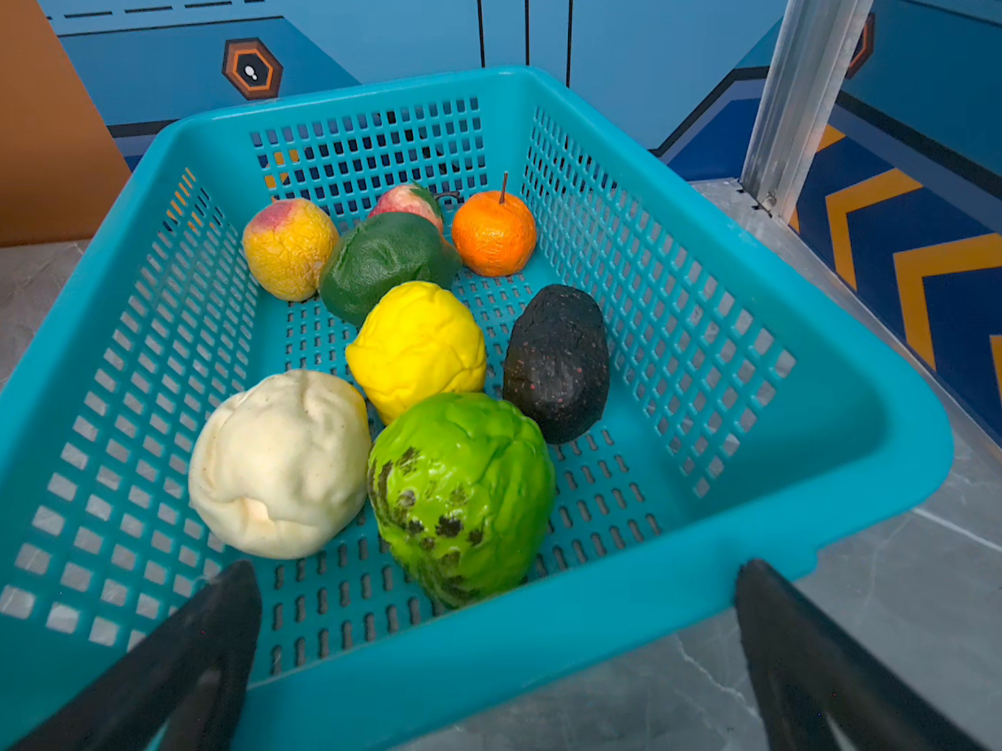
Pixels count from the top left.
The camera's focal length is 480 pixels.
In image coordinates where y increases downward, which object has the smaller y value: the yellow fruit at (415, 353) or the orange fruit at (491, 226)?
the orange fruit
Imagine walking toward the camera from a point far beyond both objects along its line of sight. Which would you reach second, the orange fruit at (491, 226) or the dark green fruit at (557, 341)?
the dark green fruit
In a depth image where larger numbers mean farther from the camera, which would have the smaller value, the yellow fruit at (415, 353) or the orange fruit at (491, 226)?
the yellow fruit
